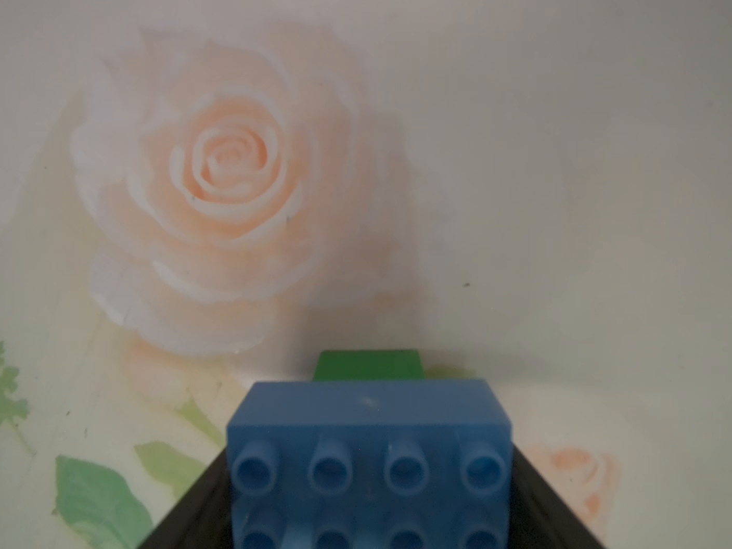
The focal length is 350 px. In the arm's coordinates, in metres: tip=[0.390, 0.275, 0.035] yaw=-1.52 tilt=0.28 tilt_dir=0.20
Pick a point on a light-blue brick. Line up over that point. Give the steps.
Light-blue brick: pixel (369, 443)
Going straight down, the gripper lands at: (371, 450)
Offset right in the picture ≈ 0.000 m
Offset up in the picture ≈ 0.016 m
Picture right, in the arm's axes = (cos(yaw), sin(yaw)) = (cos(-1.52), sin(-1.52)) = (0.051, -0.999)
Picture up, in the arm's axes = (-sin(yaw), cos(yaw)) = (0.999, 0.051)
Move = offset right * picture right + offset up * picture up = 0.000 * (0.051, -0.999) + 0.016 * (0.999, 0.051) = (0.016, 0.001) m
Target = tip + move = (0.390, 0.275) + (0.016, 0.001) = (0.406, 0.276) m
Length of the move = sqrt(0.016^2 + 0.001^2) = 0.016 m
Lined up before the move (within 0.02 m)? 0.016 < 0.02, so yes
